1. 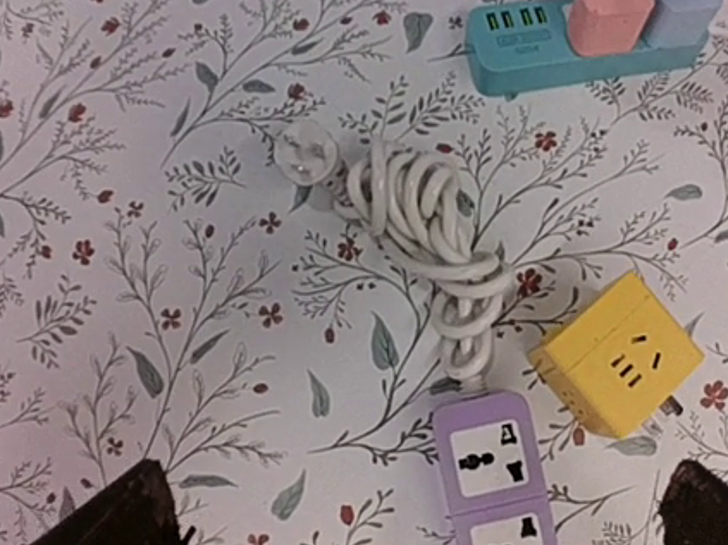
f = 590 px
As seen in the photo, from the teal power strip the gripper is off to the left.
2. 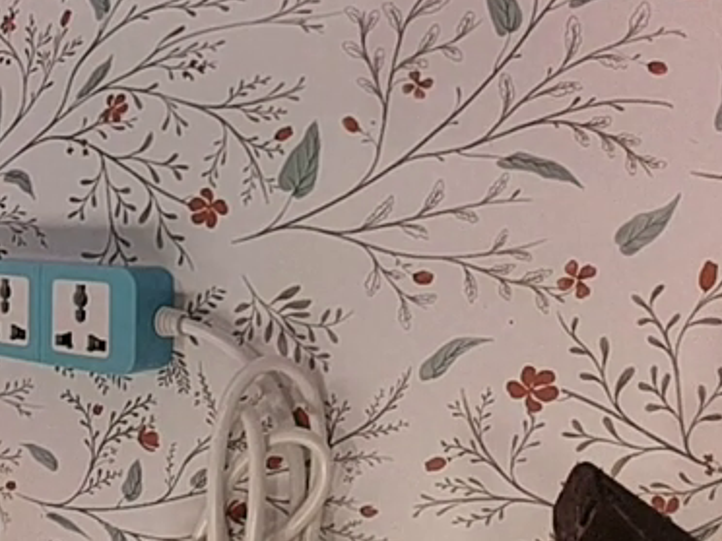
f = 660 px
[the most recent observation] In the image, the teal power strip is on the left.
